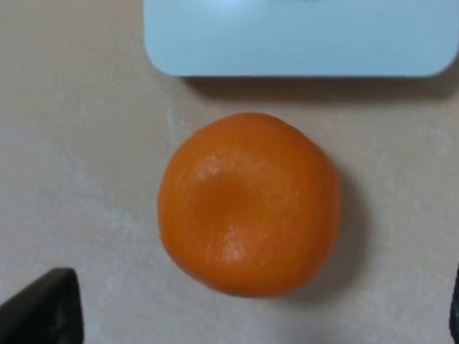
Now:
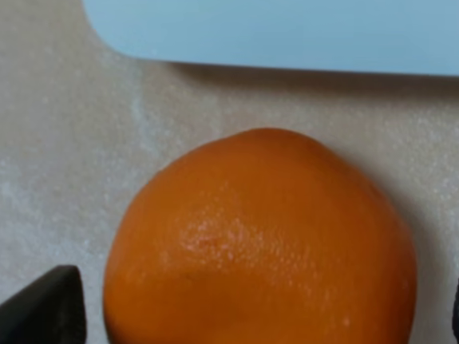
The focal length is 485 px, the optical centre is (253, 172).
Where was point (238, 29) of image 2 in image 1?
[234, 55]
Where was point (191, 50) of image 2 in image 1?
[208, 68]
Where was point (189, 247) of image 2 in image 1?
[211, 160]
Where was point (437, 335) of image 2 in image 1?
[372, 263]
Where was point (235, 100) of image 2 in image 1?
[231, 109]
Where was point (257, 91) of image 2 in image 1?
[245, 102]
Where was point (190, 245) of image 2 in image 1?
[212, 159]
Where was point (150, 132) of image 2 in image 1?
[177, 132]
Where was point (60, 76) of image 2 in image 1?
[121, 99]
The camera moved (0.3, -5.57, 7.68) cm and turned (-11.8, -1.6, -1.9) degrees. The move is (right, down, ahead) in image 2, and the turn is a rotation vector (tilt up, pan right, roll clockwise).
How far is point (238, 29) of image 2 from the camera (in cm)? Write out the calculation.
Match in image 1: (234, 55)
Lens distortion: small
Corrected for the turn = (234, 55) rotated by (11.8, 1.6, 1.9) degrees = (253, -58)
Parallax in y = -58 − 29 = -87 px
Pixels from centre = -58 − 172 = -230 px
Depth = (focal length × move down − pixels from centre × move ahead) / parallax = (485 × (-5.57) − (-230) × 7.68) / (-87) = (-2701.45 − (-1766.4)) / (-87) = -935.05 / (-87) = 10.7 cm
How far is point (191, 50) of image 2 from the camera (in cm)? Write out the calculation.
Match in image 1: (208, 68)
Lens distortion: small
Corrected for the turn = (208, 68) rotated by (11.8, 1.6, 1.9) degrees = (224, -44)
Parallax in y = -44 − 50 = -94 px
Pixels from centre = -44 − 172 = -216 px
Depth = (focal length × move down − pixels from centre × move ahead) / parallax = (485 × (-5.57) − (-216) × 7.68) / (-94) = (-2701.45 − (-1658.88)) / (-94) = -1042.57 / (-94) = 11.1 cm
